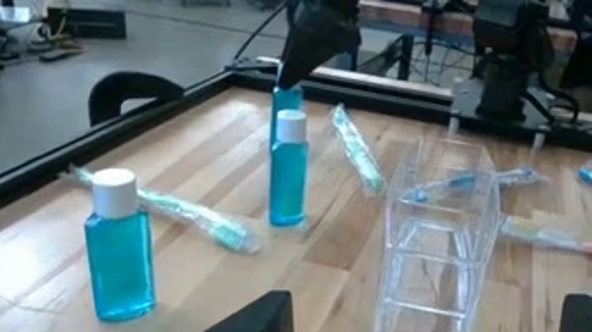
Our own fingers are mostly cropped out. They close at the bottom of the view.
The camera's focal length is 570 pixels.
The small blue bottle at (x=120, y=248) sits 27 centimetres from the gripper's fingertips.
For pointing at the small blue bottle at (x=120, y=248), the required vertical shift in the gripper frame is down.
